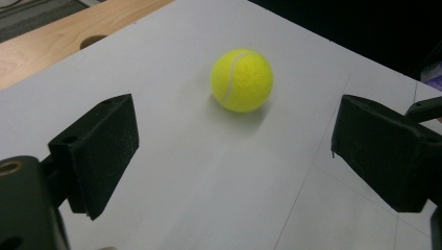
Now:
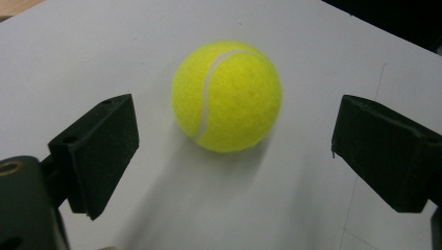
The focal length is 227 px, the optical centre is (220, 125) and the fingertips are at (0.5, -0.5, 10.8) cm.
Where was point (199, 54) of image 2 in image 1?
[228, 54]
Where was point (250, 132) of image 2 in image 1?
[254, 96]
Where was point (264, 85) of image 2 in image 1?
[262, 70]
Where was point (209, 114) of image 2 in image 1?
[232, 83]
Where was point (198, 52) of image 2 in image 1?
[228, 53]
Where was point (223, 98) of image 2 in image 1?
[240, 74]
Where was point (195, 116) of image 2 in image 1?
[225, 85]
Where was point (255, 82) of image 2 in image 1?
[258, 68]
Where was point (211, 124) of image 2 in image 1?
[233, 89]
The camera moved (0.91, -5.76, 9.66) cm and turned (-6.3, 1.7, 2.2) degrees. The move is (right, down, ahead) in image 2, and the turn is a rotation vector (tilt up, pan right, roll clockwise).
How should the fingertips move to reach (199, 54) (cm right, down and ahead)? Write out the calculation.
In image 1: (228, 54)
Lens distortion: small
Without the rotation = (228, 54) rotated by (6.3, -1.7, -2.2) degrees = (218, 25)
Disparity in y = 25 − 54 = -29 px
Pixels from centre = 25 − 125 = -100 px
Depth = (focal length × move down − pixels from centre × move ahead) ÷ disparity = (227 × (-5.76) − (-100) × 9.66) ÷ (-29) = (-1307.52 − (-966)) ÷ (-29) = -341.52 ÷ (-29) = 11.8 cm
Right of the camera = (x − centre x) × depth ÷ focal length = (199 − 220) × 11.8 ÷ 227 = -1.1 cm
Down from the camera = (y − centre y) × depth ÷ focal length = (54 − 125) × 11.8 ÷ 227 = -3.7 cm
From the fingertips = (right, down, depth) − fingertips = (-1.1, -3.7, 11.8) − (0.5, -0.5, 10.8) = (-1.6, -3.2, 1.0) cm
If I closed now, would that point be between the fingertips? no
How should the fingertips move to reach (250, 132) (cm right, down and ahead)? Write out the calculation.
In image 1: (254, 96)
Lens distortion: small
Without the rotation = (254, 96) rotated by (6.3, -1.7, -2.2) degrees = (246, 69)
Disparity in y = 69 − 132 = -63 px
Pixels from centre = 69 − 125 = -56 px
Depth = (focal length × move down − pixels from centre × move ahead) ÷ disparity = (227 × (-5.76) − (-56) × 9.66) ÷ (-63) = (-1307.52 − (-540.96)) ÷ (-63) = -766.56 ÷ (-63) = 12.2 cm
Right of the camera = (x − centre x) × depth ÷ focal length = (250 − 220) × 12.2 ÷ 227 = 1.6 cm
Down from the camera = (y − centre y) × depth ÷ focal length = (132 − 125) × 12.2 ÷ 227 = 0.4 cm
From the fingertips = (right, down, depth) − fingertips = (1.6, 0.4, 12.2) − (0.5, -0.5, 10.8) = (1.1, 0.9, 1.4) cm
If I closed now, would that point be between the fingertips? maybe
